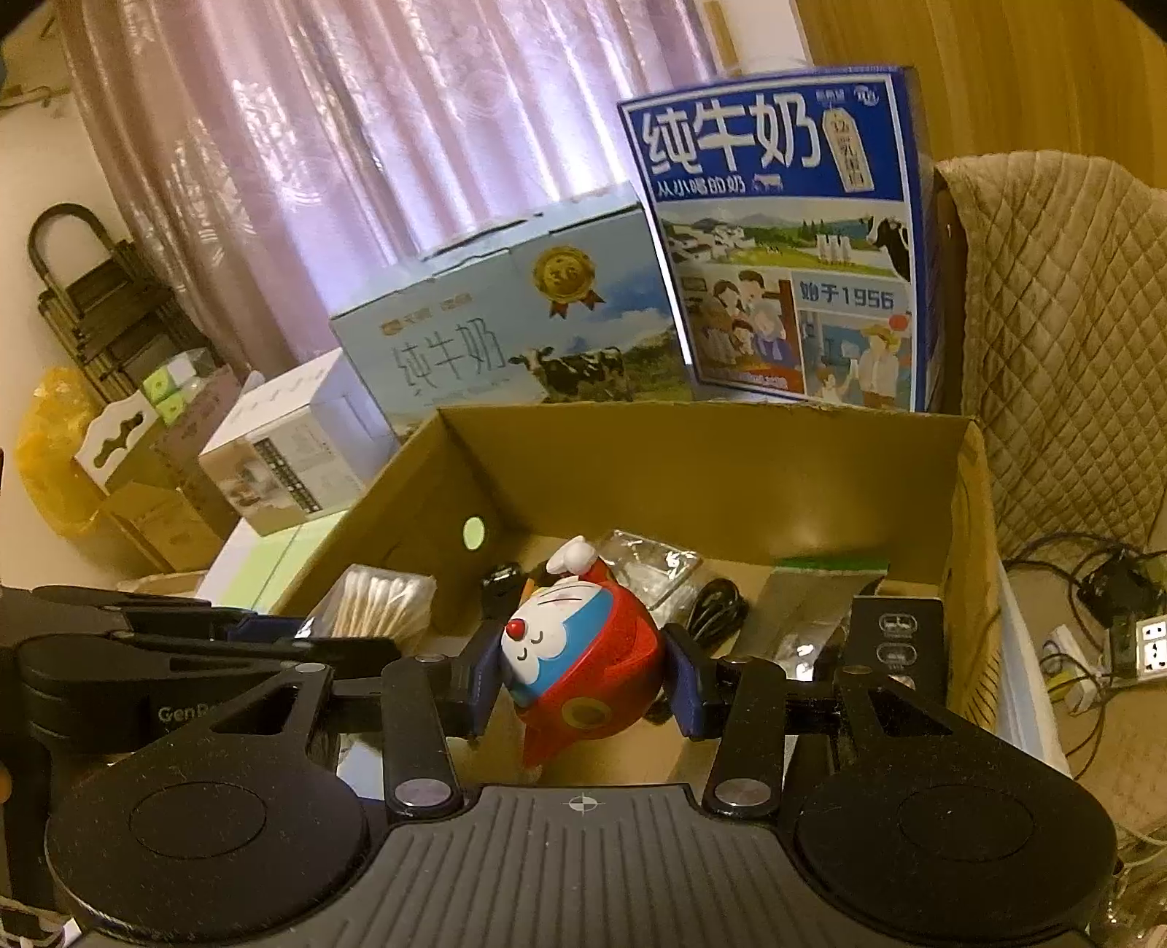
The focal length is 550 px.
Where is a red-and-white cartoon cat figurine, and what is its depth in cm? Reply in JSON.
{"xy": [579, 656], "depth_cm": 11.6}
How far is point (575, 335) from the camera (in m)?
0.422
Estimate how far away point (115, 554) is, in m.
1.187
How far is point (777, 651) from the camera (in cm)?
24.0
